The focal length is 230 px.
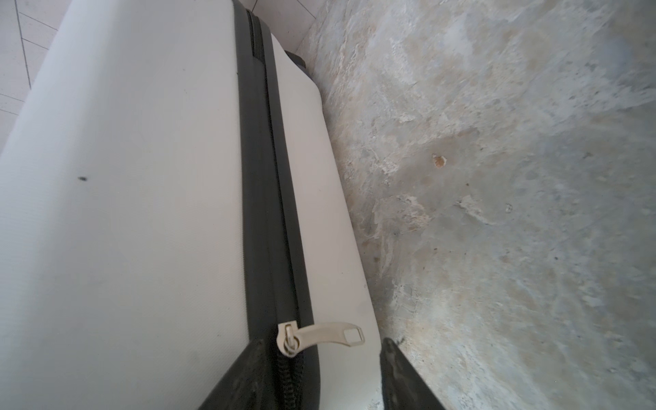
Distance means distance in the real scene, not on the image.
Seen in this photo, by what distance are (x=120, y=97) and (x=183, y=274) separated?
0.076 m

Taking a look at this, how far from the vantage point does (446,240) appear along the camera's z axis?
16.0 centimetres

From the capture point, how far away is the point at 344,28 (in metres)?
0.286

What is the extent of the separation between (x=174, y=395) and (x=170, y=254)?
1.77 inches

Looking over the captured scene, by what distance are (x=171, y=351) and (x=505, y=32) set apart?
24.7 cm

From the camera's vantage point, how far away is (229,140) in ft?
0.410

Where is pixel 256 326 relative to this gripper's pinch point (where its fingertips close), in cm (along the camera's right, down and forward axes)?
(-2.5, -0.8, 0.6)

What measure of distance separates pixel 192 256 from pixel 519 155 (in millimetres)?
184

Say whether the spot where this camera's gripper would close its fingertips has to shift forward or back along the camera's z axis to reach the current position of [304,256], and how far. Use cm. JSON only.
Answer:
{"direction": "forward", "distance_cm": 4.2}

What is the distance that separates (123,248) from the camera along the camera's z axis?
3.20 inches

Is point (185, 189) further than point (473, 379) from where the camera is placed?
No

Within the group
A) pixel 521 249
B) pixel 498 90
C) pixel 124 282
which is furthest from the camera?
pixel 498 90

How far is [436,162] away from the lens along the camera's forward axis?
17.4cm

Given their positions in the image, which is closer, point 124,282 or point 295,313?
point 124,282

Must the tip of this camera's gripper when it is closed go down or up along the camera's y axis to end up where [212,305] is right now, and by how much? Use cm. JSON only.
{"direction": "up", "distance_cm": 1.8}

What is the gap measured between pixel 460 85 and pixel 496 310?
0.479 ft

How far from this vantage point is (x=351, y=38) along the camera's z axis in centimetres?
27.3

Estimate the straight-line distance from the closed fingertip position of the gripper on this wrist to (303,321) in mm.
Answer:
25

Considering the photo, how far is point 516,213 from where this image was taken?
0.134 metres

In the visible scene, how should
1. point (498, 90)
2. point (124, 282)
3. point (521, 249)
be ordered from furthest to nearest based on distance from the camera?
point (498, 90), point (521, 249), point (124, 282)

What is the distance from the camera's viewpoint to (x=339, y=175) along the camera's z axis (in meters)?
0.239

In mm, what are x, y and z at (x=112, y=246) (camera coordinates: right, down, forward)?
(-70, 8, 80)

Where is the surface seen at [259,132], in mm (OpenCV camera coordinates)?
(-35, -50, 140)

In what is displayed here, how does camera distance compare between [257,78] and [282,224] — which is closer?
[282,224]

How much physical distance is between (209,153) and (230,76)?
6.0 cm

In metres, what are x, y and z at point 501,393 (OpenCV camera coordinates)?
(0.103, 0.089, 0.126)

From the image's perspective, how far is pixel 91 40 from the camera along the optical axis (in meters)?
0.102
